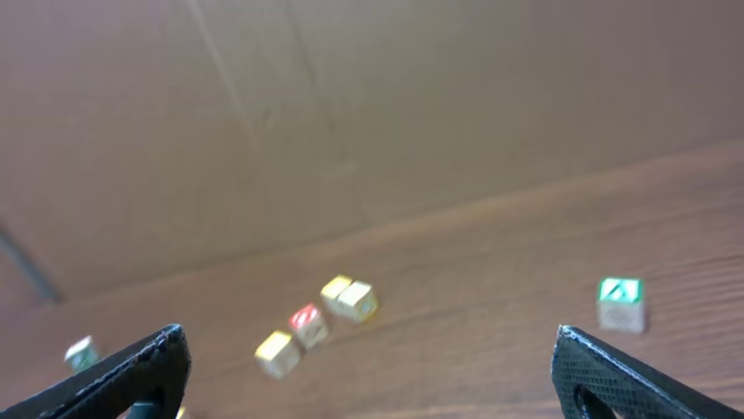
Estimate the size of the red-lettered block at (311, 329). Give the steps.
Actual size ≈ 3.9 cm
Edges: (299, 311), (319, 340)
Size in pixels = √((319 - 299)² + (340 - 311)²) = 35 px
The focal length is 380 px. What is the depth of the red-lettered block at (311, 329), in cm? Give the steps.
Depth = focal length × actual size / size in pixels = 380 × 3.9 / 35 = 42.3 cm
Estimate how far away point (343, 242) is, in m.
0.639
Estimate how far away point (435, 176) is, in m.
0.603
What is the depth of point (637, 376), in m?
0.067
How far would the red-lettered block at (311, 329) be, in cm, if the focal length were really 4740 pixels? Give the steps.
Depth = focal length × actual size / size in pixels = 4740 × 3.9 / 35 = 528.2 cm
